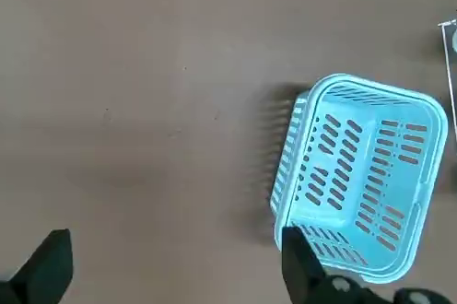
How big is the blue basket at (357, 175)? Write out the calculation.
Physical size ≈ 26.4 cm
Opposite edges: (333, 266), (380, 84)
Size in pixels = √((380 - 333)² + (266 - 84)²) = 188 px
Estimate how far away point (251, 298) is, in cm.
64.9
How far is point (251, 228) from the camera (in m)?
0.65
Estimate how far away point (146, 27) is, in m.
0.63
